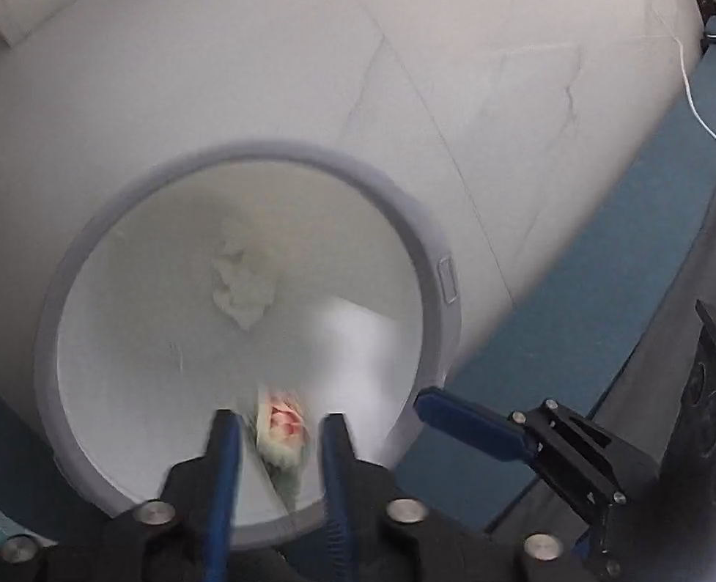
Q1. What depth does the camera see the spot at pixel (507, 65) at?
A1. Around 17.3 inches.

Q2. The spot at pixel (620, 166) — depth?
A2. Around 24.0 inches.

Q3. What depth would a depth sensor at the camera report for the spot at pixel (456, 10)?
A3. Around 15.4 inches.

Q4. Tell me the distance from the camera to the spot at pixel (344, 384).
A4. Around 9.6 inches.

